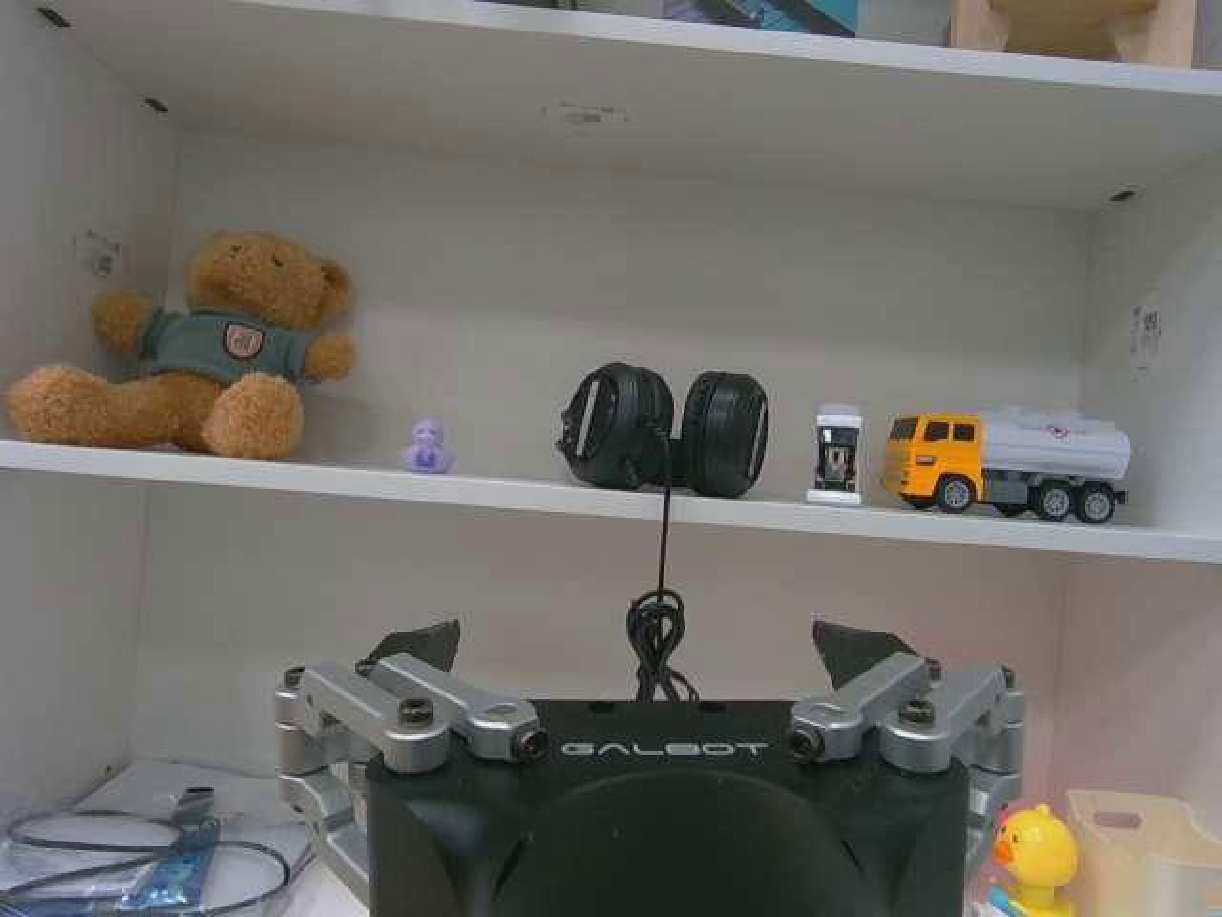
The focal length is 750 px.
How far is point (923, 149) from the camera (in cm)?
66.9
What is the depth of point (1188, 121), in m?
0.59
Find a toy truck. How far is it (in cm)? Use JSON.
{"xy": [1007, 465], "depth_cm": 64.5}
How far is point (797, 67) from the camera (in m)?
0.55
